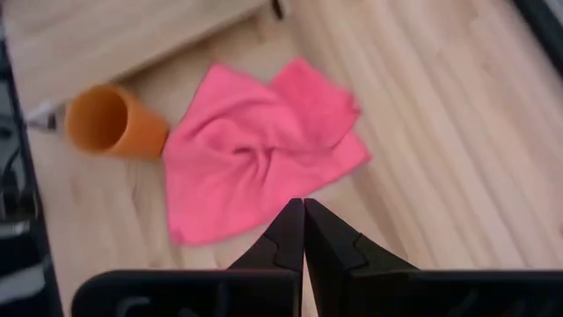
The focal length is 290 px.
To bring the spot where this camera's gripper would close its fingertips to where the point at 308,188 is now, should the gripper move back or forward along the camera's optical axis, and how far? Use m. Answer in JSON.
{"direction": "forward", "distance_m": 0.258}

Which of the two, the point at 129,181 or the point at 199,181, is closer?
the point at 199,181

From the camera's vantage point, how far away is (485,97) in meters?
0.352

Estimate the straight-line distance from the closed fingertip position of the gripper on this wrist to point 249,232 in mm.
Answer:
280

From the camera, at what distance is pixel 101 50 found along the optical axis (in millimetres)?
407

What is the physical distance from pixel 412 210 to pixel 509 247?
113mm

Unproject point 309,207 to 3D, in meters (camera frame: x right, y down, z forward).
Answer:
(0.010, 0.016, 0.096)

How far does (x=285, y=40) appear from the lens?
40.8 centimetres

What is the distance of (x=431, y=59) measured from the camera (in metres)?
0.370

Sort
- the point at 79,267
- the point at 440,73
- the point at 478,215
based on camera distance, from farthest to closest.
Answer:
the point at 79,267, the point at 440,73, the point at 478,215

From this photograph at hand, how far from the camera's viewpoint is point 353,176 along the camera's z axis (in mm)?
364

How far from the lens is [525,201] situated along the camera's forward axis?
32.8cm

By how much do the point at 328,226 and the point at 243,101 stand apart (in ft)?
1.053

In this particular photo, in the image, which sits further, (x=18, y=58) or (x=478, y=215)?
(x=18, y=58)

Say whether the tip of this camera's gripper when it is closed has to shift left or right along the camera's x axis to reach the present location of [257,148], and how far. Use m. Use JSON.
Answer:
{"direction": "left", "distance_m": 0.039}

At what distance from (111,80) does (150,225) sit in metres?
0.213

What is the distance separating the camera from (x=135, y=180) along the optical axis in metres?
0.415

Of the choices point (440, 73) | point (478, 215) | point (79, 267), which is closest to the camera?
point (478, 215)

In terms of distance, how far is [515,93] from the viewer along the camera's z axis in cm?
34.6

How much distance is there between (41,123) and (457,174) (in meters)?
0.597

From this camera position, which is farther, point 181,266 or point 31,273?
point 31,273

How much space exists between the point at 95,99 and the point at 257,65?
21.4 centimetres

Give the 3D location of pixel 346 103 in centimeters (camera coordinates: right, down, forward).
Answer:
(8.7, -7.5, 37.0)

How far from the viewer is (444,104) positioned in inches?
14.12

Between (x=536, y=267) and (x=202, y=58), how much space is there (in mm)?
500

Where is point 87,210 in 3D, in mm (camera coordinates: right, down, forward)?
(-286, 73, 421)

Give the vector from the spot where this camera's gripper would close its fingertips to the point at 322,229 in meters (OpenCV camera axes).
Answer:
(0.001, 0.000, -0.031)
